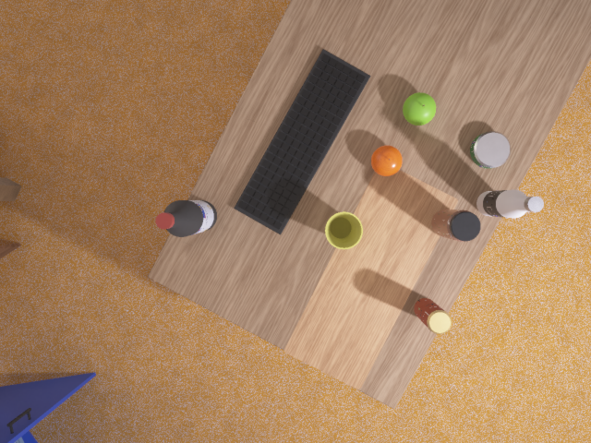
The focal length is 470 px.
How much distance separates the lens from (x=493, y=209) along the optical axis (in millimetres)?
1027

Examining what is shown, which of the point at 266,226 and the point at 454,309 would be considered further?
the point at 454,309

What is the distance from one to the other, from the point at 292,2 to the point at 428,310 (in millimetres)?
784

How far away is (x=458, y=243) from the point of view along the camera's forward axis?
113.0 centimetres

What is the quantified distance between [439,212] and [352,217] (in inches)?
8.54

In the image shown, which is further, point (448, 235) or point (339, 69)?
point (339, 69)

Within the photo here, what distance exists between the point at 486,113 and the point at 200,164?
3.829 ft

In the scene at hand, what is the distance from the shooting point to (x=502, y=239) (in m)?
1.902

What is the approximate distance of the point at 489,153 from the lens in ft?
3.558

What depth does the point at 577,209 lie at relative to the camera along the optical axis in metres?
1.889

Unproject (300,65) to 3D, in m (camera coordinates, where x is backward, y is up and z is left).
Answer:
(-1.122, 0.373, -0.012)

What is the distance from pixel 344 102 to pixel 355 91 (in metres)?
0.037

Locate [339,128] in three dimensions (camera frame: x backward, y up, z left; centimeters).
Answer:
(-111.2, 22.0, -10.4)

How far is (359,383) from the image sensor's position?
3.777 ft

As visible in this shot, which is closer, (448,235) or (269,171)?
(448,235)

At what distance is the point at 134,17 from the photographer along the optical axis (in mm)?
1904

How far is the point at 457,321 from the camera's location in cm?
192.2
